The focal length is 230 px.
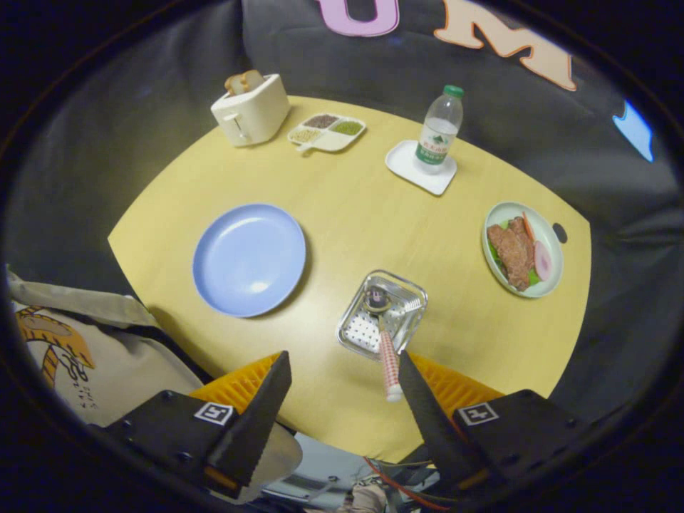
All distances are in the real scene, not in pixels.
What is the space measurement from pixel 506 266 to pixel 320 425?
43.4cm

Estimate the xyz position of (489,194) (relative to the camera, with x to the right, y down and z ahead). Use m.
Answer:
(0.316, -0.157, 0.415)

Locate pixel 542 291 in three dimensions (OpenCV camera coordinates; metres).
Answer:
(0.377, 0.070, 0.314)

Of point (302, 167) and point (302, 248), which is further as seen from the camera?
point (302, 167)

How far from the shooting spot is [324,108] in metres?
0.559

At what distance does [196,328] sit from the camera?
1.156 ft

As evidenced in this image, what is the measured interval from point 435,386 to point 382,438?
1.028 ft

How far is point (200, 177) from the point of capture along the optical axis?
48.5cm

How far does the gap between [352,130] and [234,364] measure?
0.611m

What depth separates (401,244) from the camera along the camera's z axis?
386mm

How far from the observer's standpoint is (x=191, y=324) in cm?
35.6

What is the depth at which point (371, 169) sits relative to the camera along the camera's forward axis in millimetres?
451

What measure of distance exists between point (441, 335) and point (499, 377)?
15.7cm

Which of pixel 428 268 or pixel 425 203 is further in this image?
pixel 425 203

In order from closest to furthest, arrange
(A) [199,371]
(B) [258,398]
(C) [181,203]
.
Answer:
(B) [258,398], (A) [199,371], (C) [181,203]

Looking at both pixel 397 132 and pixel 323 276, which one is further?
pixel 397 132

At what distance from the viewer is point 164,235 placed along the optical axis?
43.1cm

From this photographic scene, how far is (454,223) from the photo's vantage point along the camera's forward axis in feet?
1.296

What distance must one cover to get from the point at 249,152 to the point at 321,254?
38.1cm

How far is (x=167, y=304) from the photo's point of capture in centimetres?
37.2

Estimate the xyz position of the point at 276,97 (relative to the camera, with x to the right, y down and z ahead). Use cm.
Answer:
(-17.3, -46.2, 43.9)

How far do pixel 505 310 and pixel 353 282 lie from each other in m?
0.278

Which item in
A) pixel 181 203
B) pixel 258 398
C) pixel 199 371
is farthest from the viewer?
pixel 181 203
